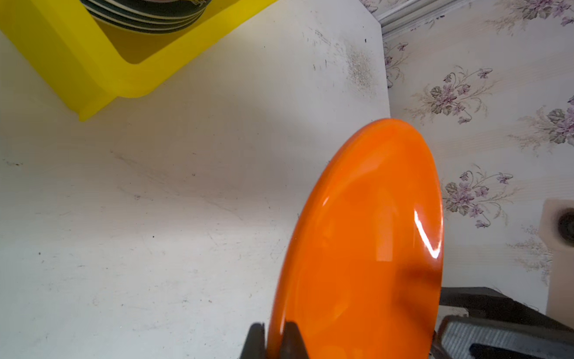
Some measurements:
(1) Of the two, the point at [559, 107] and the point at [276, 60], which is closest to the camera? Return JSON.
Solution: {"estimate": "point at [276, 60]"}
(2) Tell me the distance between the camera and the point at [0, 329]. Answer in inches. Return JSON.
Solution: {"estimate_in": 6.3}
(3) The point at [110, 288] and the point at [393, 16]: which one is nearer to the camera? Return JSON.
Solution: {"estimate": "point at [110, 288]"}
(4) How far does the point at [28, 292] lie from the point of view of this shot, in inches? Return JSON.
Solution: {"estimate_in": 6.7}
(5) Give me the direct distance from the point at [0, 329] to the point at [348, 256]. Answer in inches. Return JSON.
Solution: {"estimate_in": 7.7}
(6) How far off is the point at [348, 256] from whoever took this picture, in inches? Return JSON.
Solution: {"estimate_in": 5.6}
